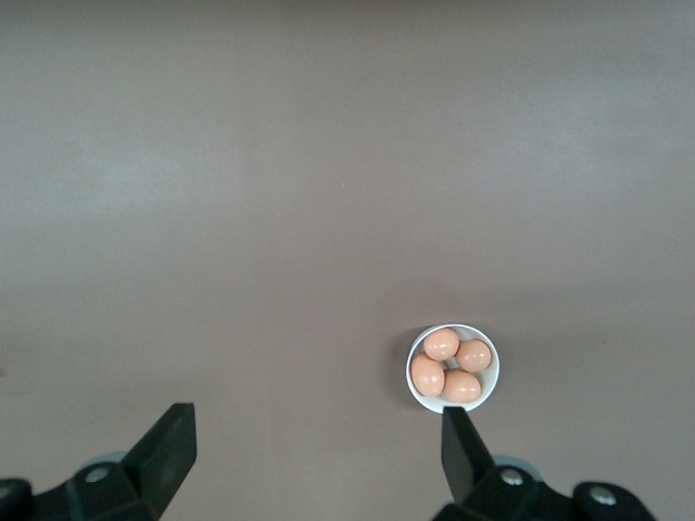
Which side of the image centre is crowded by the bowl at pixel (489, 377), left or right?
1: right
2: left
1
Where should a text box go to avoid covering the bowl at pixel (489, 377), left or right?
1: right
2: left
2
